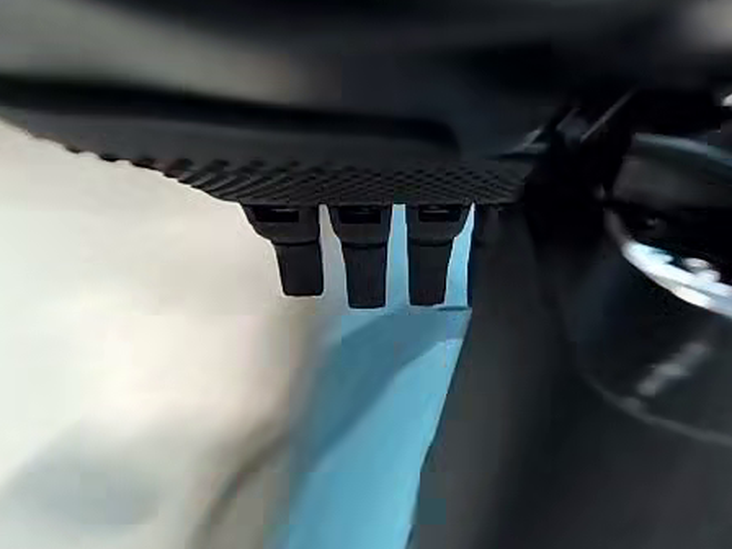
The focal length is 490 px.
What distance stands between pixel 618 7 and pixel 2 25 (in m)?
0.060

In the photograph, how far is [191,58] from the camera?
5.2 centimetres

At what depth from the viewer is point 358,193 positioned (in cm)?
8.5

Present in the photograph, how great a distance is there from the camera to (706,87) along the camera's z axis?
0.172 feet

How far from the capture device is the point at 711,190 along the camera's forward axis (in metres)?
0.058

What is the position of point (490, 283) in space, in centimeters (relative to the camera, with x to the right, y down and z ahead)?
(2.0, 0.1, 7.8)

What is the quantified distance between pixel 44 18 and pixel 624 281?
0.066m

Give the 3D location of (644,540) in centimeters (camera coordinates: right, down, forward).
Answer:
(3.6, 3.5, 6.2)

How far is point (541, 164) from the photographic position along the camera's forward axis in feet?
0.218

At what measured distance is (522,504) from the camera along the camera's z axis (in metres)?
0.069

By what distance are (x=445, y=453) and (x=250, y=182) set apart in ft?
0.187

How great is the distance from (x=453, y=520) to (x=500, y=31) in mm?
74

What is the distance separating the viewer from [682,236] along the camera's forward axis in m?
0.061

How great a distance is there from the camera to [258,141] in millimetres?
62

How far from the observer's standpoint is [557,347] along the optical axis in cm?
6.1

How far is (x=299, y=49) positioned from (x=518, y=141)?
2.8 cm

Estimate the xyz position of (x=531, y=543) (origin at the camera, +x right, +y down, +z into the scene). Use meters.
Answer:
(0.024, 0.038, 0.070)

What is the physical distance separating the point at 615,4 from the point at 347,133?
0.103 feet
